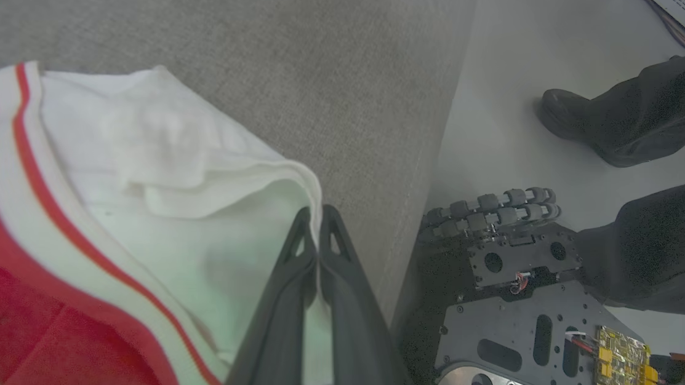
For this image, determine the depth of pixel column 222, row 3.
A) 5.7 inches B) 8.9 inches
A)
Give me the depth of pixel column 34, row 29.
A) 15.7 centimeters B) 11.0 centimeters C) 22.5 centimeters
B)
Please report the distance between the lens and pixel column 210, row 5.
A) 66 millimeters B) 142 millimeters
B)
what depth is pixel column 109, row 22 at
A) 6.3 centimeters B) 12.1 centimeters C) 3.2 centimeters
B)
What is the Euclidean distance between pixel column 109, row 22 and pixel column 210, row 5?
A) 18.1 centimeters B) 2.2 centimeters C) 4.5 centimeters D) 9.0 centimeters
C)
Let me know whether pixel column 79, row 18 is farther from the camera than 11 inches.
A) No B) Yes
A)
